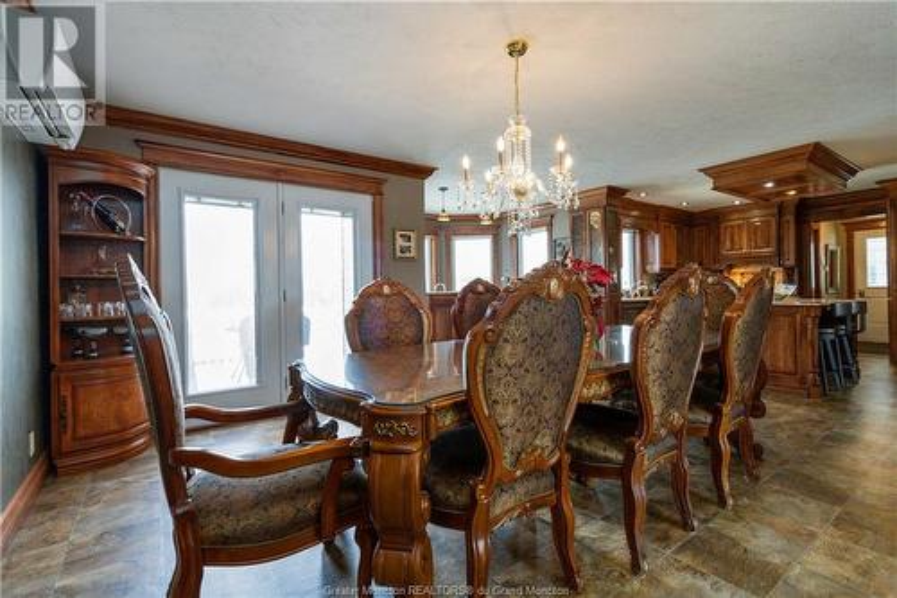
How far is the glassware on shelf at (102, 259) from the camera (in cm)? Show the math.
Endpoints: (102, 244), (102, 275)
True size ≈ 22.5 cm
Apparent size = 275 - 244 = 31 px
Focal length ≈ 440 px
Depth = focal length * true size / apparent size = 440 * 22.5 / 31 = 319.4 cm
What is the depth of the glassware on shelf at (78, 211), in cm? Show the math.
Endpoints: (78, 191), (78, 231)
True size ≈ 26.7 cm
Apparent size = 231 - 191 = 40 px
Depth = focal length * true size / apparent size = 440 * 26.7 / 40 = 293.7 cm
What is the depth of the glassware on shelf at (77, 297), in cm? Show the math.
Endpoints: (76, 282), (76, 310)
True size ≈ 18.8 cm
Apparent size = 310 - 282 = 28 px
Depth = focal length * true size / apparent size = 440 * 18.8 / 28 = 295.4 cm
